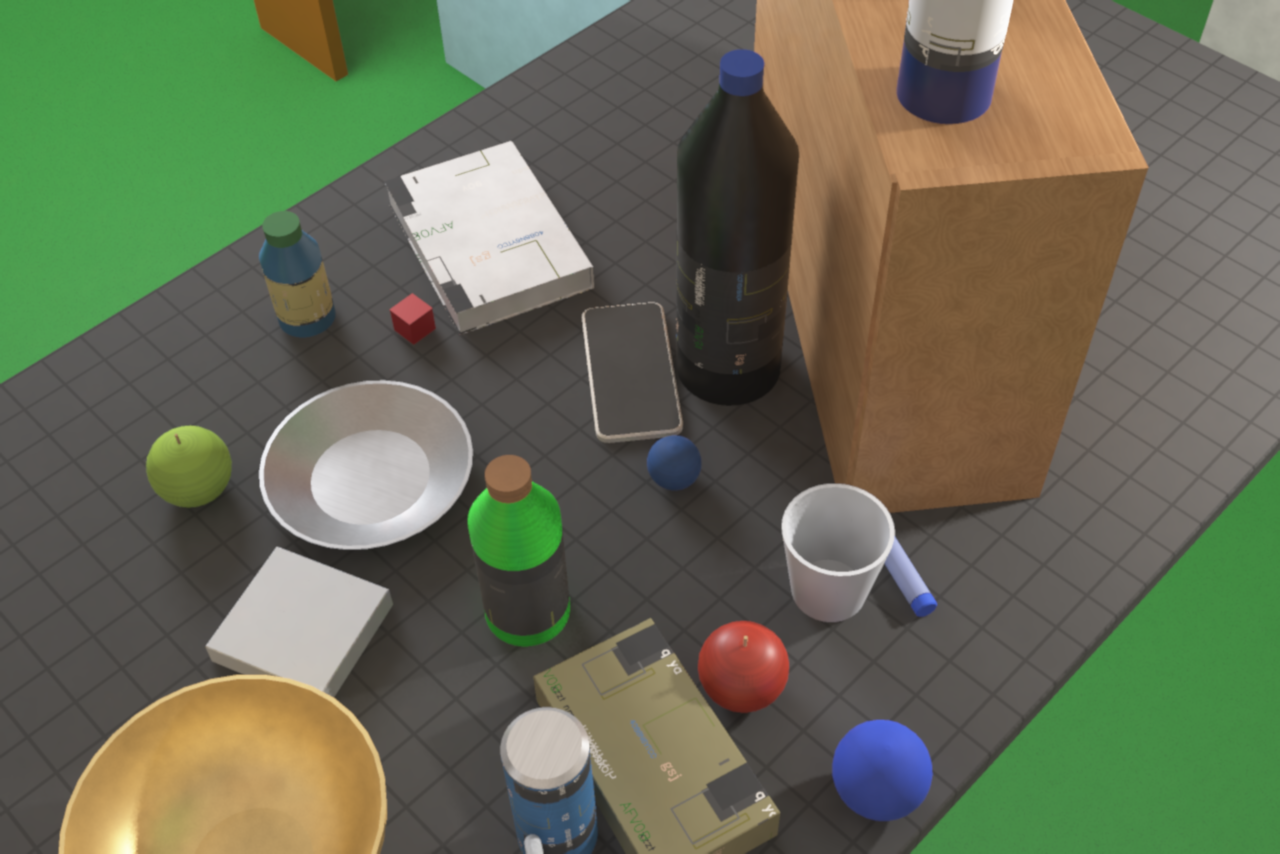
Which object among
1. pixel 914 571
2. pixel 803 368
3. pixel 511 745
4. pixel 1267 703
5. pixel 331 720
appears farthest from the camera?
pixel 1267 703

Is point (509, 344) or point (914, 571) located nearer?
point (914, 571)

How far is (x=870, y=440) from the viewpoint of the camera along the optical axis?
106.2 cm

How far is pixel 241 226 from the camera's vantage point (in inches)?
102.84

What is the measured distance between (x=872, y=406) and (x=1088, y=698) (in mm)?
1132

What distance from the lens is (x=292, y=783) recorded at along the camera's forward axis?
3.253 ft

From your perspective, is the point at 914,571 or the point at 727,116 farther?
the point at 914,571

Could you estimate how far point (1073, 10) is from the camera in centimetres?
153.7

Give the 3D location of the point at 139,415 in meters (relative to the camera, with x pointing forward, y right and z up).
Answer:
(1.211, -0.414, 0.010)

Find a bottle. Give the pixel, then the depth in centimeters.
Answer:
(295,277), 120.8 centimeters

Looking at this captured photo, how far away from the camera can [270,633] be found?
1053 mm

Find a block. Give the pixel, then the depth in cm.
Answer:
[413, 319], 123.9 cm

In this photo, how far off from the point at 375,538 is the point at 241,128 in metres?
1.880

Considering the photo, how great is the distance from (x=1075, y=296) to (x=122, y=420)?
2.489 ft

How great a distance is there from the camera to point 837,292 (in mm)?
1073

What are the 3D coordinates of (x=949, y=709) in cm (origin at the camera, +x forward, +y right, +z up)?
(103.0, 21.8, -19.9)

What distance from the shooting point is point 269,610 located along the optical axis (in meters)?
1.065

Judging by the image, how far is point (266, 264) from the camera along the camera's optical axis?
1206 mm

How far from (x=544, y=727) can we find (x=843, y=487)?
0.989ft
